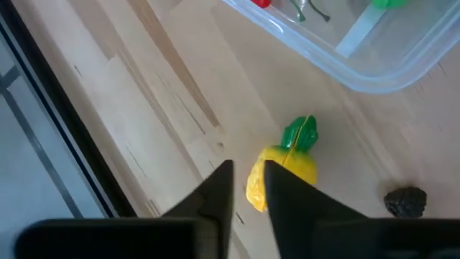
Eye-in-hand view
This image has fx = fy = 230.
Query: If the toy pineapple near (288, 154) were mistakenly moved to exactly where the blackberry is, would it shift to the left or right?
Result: right
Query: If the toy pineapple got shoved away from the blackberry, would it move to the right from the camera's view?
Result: no
